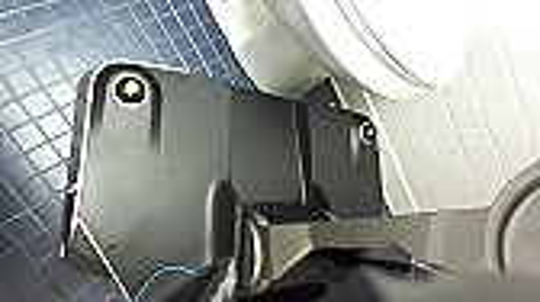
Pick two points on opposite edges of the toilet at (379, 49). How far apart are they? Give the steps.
True span ~ 57.7 cm
Edge pixels: (233, 49), (464, 49)
Span in the image = 464 - 233 = 231 px
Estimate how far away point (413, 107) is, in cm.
88.8
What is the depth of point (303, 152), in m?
0.63
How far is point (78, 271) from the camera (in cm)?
63.9
